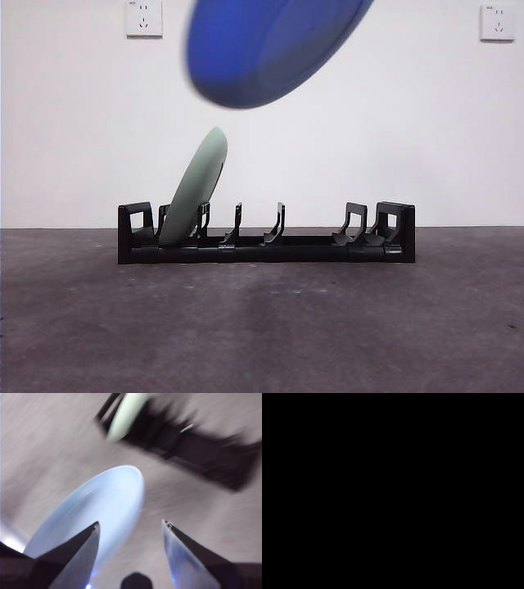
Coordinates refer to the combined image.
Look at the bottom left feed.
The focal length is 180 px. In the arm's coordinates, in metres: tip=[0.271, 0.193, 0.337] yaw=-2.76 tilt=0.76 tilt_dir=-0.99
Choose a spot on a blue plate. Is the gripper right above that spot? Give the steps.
Blue plate: pixel (103, 503)
Going straight down, the gripper lands at: (158, 551)
Gap right in the image ~ -0.101 m
Gap up in the image ~ 0.085 m
Image right, in the arm's axes = (cos(yaw), sin(yaw)) = (cos(-2.76), sin(-2.76)) = (-0.928, -0.372)
Image up, in the arm's axes = (-sin(yaw), cos(yaw)) = (0.372, -0.928)
Move = gap right * image right + gap up * image up = -0.101 * (-0.928, -0.372) + 0.085 * (0.372, -0.928) = (0.125, -0.041) m
Target = tip + move = (0.271, 0.193) + (0.125, -0.041) = (0.396, 0.152) m
Length of the move = sqrt(0.125**2 + (-0.041)**2) = 0.132 m
Lined up (within 0.02 m)? 0.132 >= 0.02, so no
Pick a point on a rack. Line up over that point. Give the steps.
Rack: pixel (196, 446)
Going straight down, the gripper lands at: (158, 551)
Gap right in the image ~ 0.110 m
Gap up in the image ~ 0.261 m
Image right, in the arm's axes = (cos(yaw), sin(yaw)) = (cos(-2.76), sin(-2.76)) = (-0.928, -0.372)
Image up, in the arm's axes = (-sin(yaw), cos(yaw)) = (0.372, -0.928)
Move = gap right * image right + gap up * image up = 0.110 * (-0.928, -0.372) + 0.261 * (0.372, -0.928) = (-0.005, -0.283) m
Target = tip + move = (0.271, 0.193) + (-0.005, -0.283) = (0.266, -0.090) m
Length of the move = sqrt((-0.005)**2 + (-0.283)**2) = 0.283 m
Already lined up (within 0.02 m)? 0.283 >= 0.02, so no
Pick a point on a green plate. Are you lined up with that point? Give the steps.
Green plate: pixel (127, 413)
Going straight down, the gripper lands at: (158, 551)
Gap right in the image ~ -0.044 m
Gap up in the image ~ 0.259 m
Image right, in the arm's axes = (cos(yaw), sin(yaw)) = (cos(-2.76), sin(-2.76)) = (-0.928, -0.372)
Image up, in the arm's axes = (-sin(yaw), cos(yaw)) = (0.372, -0.928)
Move = gap right * image right + gap up * image up = -0.044 * (-0.928, -0.372) + 0.259 * (0.372, -0.928) = (0.137, -0.224) m
Target = tip + move = (0.271, 0.193) + (0.137, -0.224) = (0.408, -0.031) m
Length of the move = sqrt(0.137**2 + (-0.224)**2) = 0.263 m
Lined up (within 0.02 m)? 0.263 >= 0.02, so no
